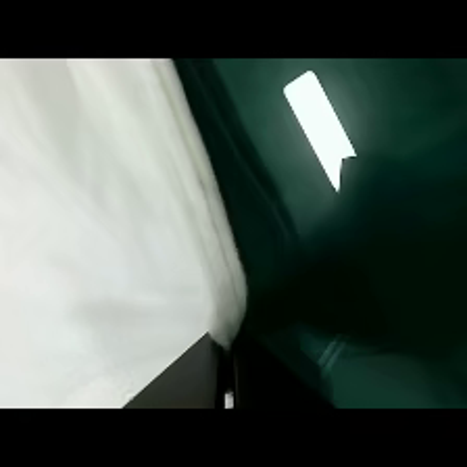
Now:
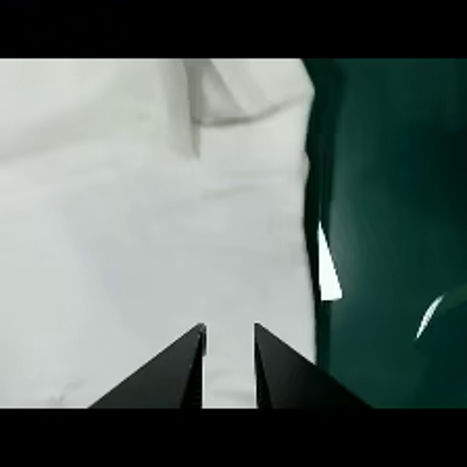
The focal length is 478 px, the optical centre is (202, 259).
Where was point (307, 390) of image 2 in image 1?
on the gripper
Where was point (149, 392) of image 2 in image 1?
on the gripper
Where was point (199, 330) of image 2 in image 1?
on the gripper
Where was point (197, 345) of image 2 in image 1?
on the gripper
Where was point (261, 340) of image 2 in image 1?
on the gripper
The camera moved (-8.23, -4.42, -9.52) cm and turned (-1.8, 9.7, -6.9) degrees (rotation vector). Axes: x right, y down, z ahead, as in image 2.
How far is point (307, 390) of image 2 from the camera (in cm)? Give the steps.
Match in image 1: it moves with the camera, so can't triangulate
Depth: about 11.3 cm
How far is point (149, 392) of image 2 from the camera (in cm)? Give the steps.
Match in image 1: it moves with the camera, so can't triangulate
Depth: about 11.4 cm
